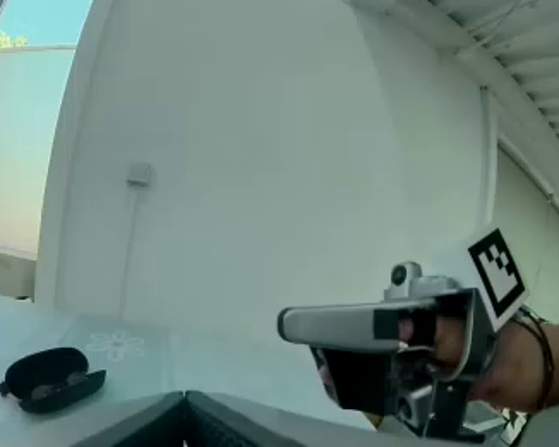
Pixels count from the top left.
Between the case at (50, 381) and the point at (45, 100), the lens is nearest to the case at (50, 381).
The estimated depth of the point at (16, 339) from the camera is 336 mm.
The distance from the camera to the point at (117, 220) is 861 mm.
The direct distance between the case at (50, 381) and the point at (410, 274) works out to 542 mm.
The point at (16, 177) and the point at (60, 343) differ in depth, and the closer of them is the point at (60, 343).
